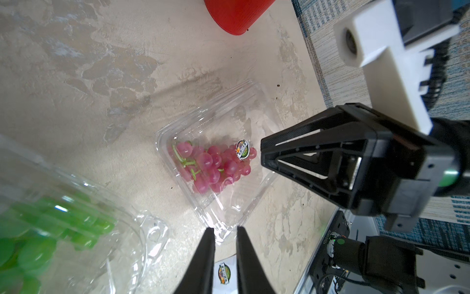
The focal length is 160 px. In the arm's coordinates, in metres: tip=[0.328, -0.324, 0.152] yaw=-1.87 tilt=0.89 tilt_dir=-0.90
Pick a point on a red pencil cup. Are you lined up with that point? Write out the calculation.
Red pencil cup: pixel (234, 14)
Spot straight below the gripper: (165, 208)
Error right in the picture ~ 0.079 m
Error up in the picture ~ 0.285 m
Picture right, in the arm's axes = (cos(yaw), sin(yaw)) = (cos(-1.87), sin(-1.87)) = (-0.295, -0.956)
Picture up, in the arm's axes = (-sin(yaw), cos(yaw)) = (0.956, -0.295)
Move = error right * picture right + error up * picture up = 0.079 * (-0.295, -0.956) + 0.285 * (0.956, -0.295) = (0.249, -0.160) m
Target = tip + move = (0.328, -0.324) + (0.249, -0.160) = (0.577, -0.484) m
Length of the move = sqrt(0.249**2 + (-0.160)**2) = 0.296 m
Lined up (within 0.02 m)? 0.296 >= 0.02, so no
